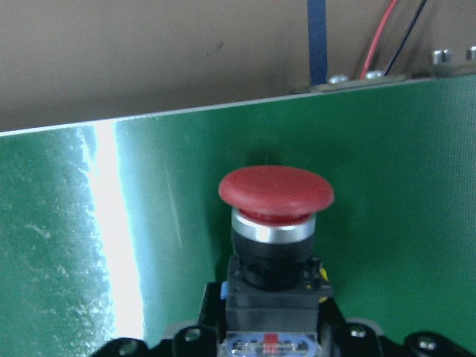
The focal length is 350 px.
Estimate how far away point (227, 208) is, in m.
0.15
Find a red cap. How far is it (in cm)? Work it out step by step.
Pixel: (275, 195)
Edges: (219, 195), (333, 195)
Span in pixels = 333 − 219 = 114 px
Real span ≈ 4.1 cm
Depth = focal length × real span ÷ span in pixels = 350 × 4.1 ÷ 114 = 12.6 cm
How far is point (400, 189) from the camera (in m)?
0.15
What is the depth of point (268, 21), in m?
0.20
